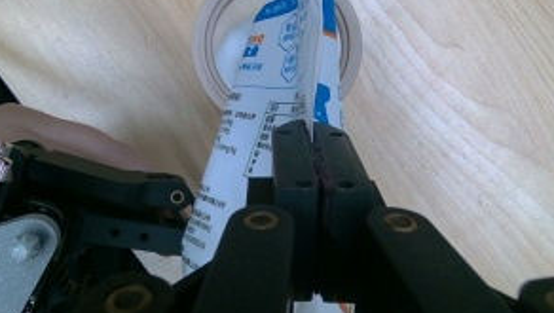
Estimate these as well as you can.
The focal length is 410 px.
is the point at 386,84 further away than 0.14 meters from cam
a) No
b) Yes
b) Yes

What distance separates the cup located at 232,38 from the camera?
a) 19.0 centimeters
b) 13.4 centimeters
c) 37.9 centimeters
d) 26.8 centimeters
a) 19.0 centimeters

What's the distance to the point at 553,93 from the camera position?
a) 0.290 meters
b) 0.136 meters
a) 0.290 meters

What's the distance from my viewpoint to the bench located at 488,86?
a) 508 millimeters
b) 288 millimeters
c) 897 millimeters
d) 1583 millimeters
b) 288 millimeters

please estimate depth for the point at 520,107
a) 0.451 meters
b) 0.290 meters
b) 0.290 meters

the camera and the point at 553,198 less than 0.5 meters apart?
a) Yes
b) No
a) Yes

